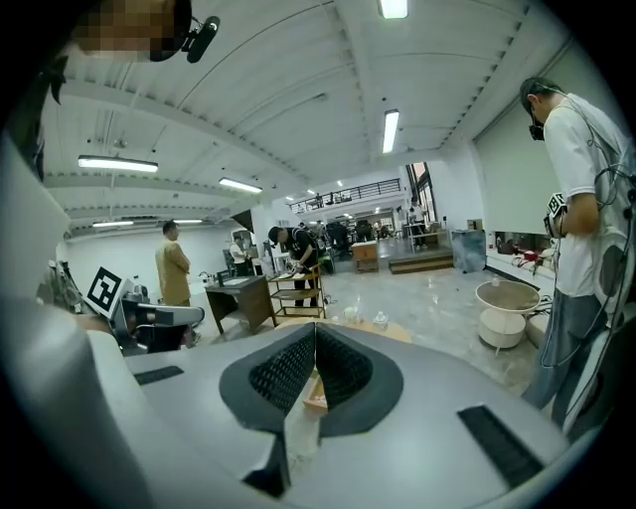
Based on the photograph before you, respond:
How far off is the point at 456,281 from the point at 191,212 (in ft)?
23.029

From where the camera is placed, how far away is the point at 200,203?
149.55 inches

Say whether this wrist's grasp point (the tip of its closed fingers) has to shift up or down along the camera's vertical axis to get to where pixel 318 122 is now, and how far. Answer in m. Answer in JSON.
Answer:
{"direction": "up", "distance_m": 2.021}

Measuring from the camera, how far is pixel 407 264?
3180mm

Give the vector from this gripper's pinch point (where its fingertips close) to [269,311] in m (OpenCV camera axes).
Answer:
(-0.624, 0.746, 1.766)

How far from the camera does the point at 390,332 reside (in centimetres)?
83.7

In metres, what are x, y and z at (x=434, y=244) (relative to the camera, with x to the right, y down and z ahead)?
(3.522, -0.227, 3.841)

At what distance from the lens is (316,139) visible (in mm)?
2318

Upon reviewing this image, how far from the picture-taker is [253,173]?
3087 millimetres

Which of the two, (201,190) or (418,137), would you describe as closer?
(418,137)

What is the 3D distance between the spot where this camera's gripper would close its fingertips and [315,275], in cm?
172.2

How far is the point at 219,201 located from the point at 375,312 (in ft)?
16.573

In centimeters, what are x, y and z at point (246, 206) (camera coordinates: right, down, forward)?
(-238.1, -153.6, 471.1)

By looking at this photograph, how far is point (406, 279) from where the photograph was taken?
2.674 m

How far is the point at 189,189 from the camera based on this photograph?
264.0cm

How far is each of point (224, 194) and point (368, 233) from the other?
13.838ft

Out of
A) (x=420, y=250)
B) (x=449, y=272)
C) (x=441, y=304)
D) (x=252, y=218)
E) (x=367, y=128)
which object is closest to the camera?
(x=441, y=304)

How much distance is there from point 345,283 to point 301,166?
9.445ft

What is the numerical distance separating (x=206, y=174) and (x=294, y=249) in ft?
8.524

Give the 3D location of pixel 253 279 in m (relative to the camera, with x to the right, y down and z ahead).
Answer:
(-0.782, 0.349, 1.758)

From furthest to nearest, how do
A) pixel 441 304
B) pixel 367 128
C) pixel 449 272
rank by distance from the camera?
pixel 449 272 → pixel 367 128 → pixel 441 304

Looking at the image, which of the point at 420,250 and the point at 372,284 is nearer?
the point at 372,284

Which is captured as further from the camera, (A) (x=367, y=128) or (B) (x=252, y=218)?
(B) (x=252, y=218)

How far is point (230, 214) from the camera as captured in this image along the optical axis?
4873 millimetres

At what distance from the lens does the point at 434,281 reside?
7.359 feet

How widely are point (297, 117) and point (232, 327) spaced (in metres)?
3.256

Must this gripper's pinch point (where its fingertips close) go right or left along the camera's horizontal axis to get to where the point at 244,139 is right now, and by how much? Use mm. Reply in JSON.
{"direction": "left", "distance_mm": 1124}
